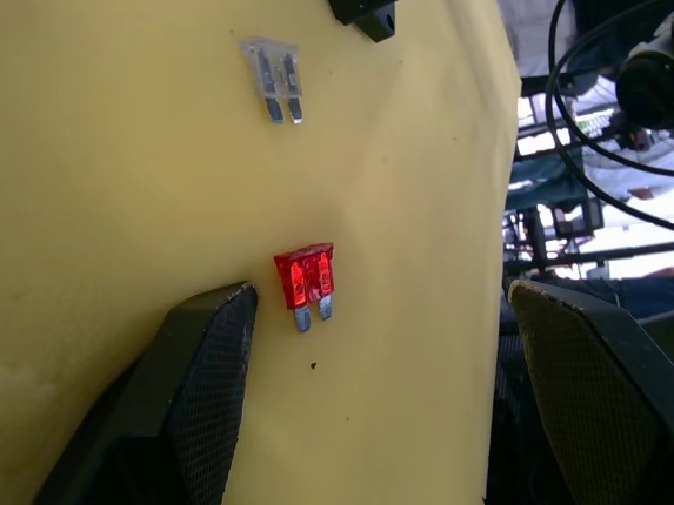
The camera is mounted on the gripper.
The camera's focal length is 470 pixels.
**So how far away from us is the red fuse in this picture? Give it in inches.**
4.1in

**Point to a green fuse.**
not visible

